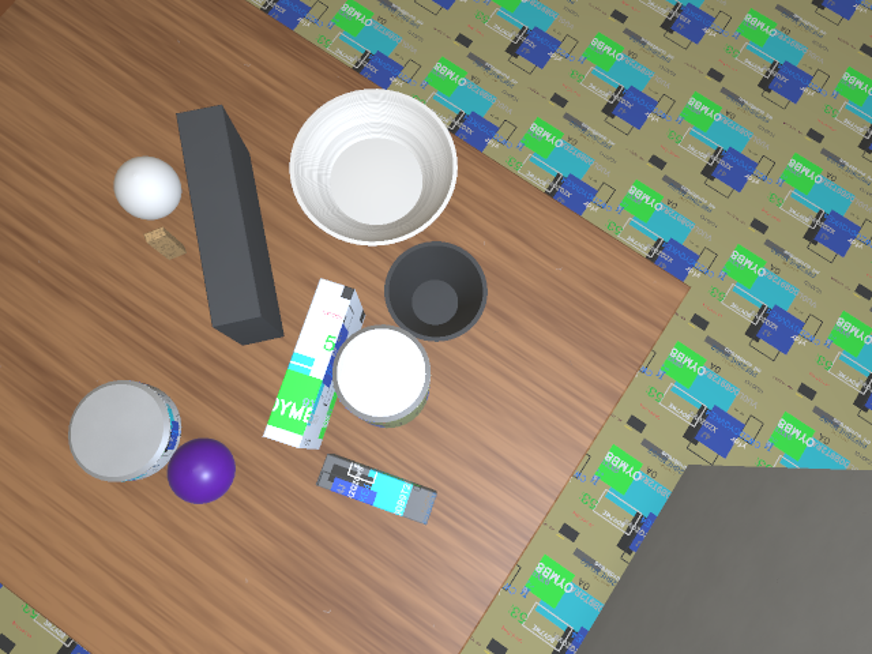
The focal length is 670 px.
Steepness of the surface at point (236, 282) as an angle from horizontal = 0°
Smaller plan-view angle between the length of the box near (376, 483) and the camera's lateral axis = 19°
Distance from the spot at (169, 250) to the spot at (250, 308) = 136 millimetres
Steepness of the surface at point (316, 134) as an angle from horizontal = 52°
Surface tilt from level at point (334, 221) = 51°
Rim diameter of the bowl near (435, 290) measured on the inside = 81 millimetres
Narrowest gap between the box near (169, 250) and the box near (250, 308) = 36 millimetres
